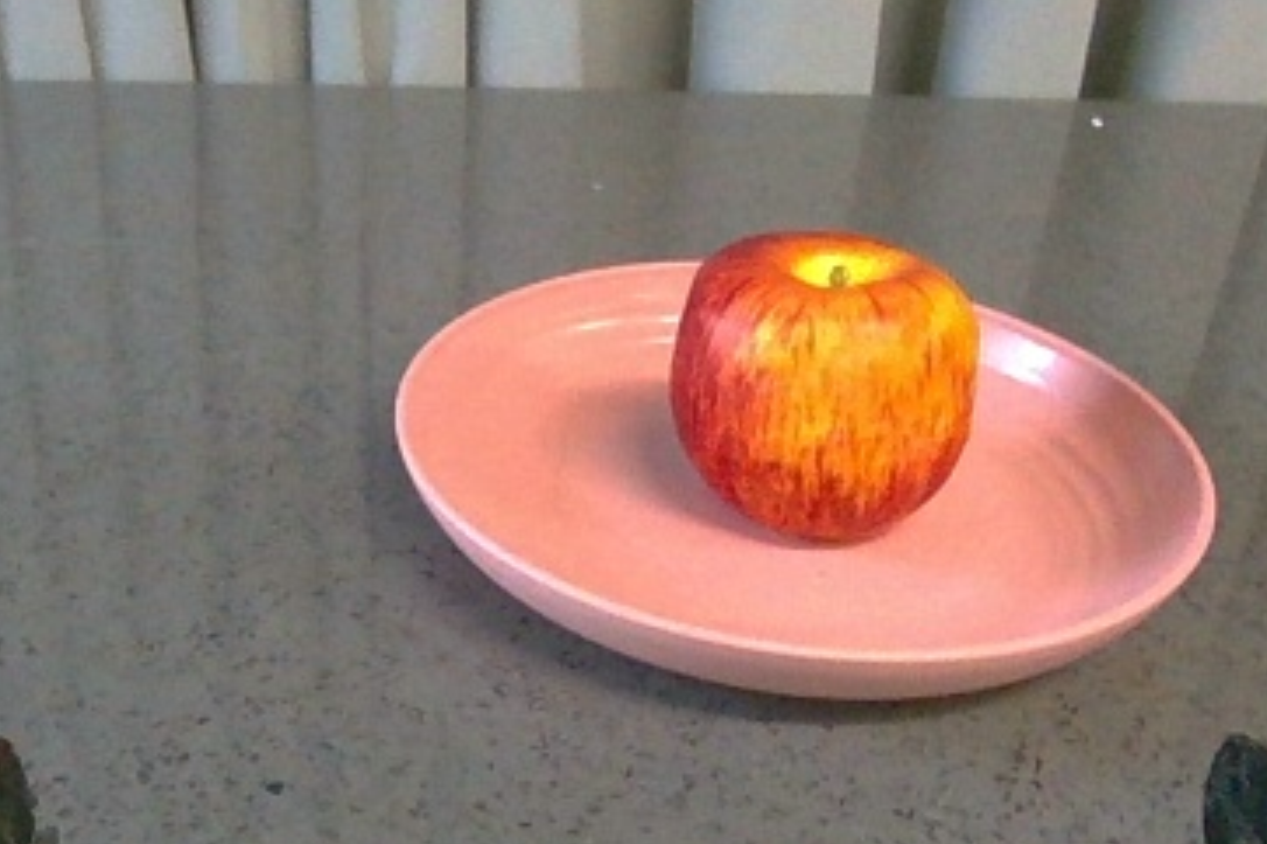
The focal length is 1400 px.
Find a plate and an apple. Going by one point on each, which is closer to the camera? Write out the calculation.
Plate: pixel (561, 450), depth ≈ 37.4 cm
Apple: pixel (820, 383), depth ≈ 30.3 cm
Depths: 30.3 < 37.4
Closer: apple
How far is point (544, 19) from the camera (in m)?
0.70
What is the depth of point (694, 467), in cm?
36.8
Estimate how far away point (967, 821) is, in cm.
26.3
